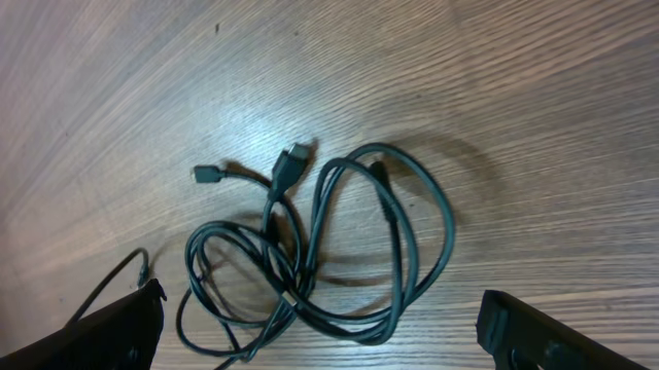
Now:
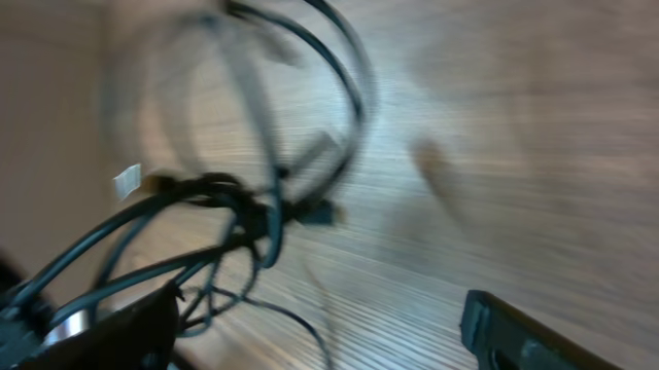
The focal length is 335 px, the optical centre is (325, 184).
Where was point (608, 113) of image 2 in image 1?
[333, 104]
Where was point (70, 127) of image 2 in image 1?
out of view
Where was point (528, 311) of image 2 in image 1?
[357, 274]
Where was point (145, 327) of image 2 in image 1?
on the gripper
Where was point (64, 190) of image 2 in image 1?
out of view
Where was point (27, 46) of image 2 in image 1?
out of view
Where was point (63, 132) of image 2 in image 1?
out of view
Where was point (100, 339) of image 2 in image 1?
on the gripper
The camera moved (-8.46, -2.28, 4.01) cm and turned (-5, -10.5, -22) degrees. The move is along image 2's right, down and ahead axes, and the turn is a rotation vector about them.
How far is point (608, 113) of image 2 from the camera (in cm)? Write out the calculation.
Match in image 1: (333, 104)
Lens distortion: small
With the camera's turn undone = (333, 104) rotated by (5, 10.5, 22) degrees = (432, 92)
Shift in x = 432 - 608 = -176 px
Pixels from centre = 432 - 325 = 107 px
Depth = (focal length * move right - pixels from centre * move ahead) / shift = (335 * (-8.46) - 107 * 4.01) / (-176) = (-2834.1 - 429.07) / (-176) = -3263.17 / (-176) = 18.5 cm
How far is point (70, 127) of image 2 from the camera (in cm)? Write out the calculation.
Match in image 1: out of view, so can't triangulate
Depth by eye ≈ 81.2 cm
